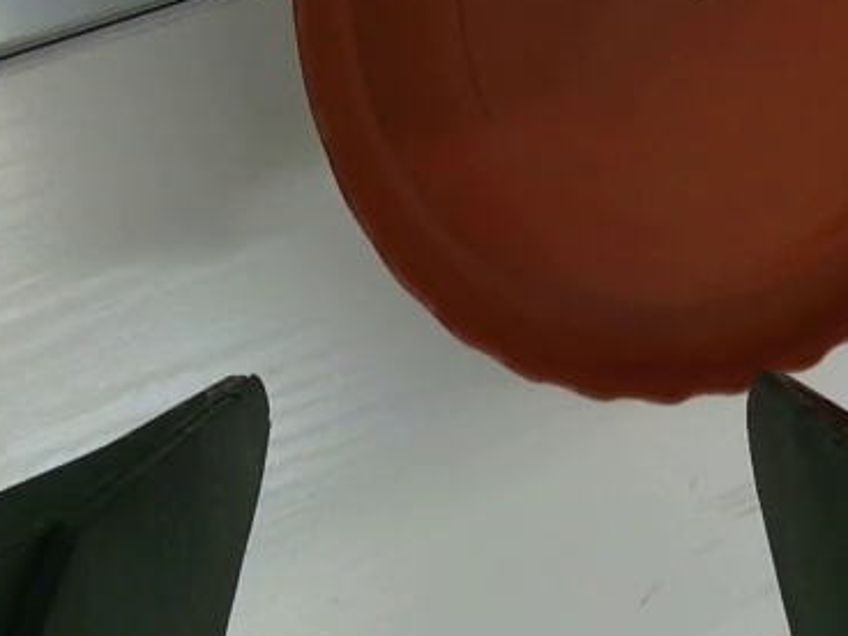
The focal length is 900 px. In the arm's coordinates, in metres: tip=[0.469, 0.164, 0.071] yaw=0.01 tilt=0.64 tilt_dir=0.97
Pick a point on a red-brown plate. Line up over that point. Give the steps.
Red-brown plate: pixel (687, 21)
Spot straight below the gripper: (450, 337)
Error right in the image: about 0.059 m
Error up in the image: about 0.054 m
Image right, in the arm's axes = (cos(yaw), sin(yaw)) = (cos(0.01), sin(0.01)) = (1.000, 0.010)
Image up, in the arm's axes = (-sin(yaw), cos(yaw)) = (-0.010, 1.000)
Move = error right * image right + error up * image up = 0.059 * (1.000, 0.010) + 0.054 * (-0.010, 1.000) = (0.058, 0.055) m
Target = tip + move = (0.469, 0.164) + (0.058, 0.055) = (0.527, 0.219) m
Length of the move = sqrt(0.058^2 + 0.055^2) = 0.080 m
Lined up already (within 0.02 m)? 0.080 >= 0.02, so no
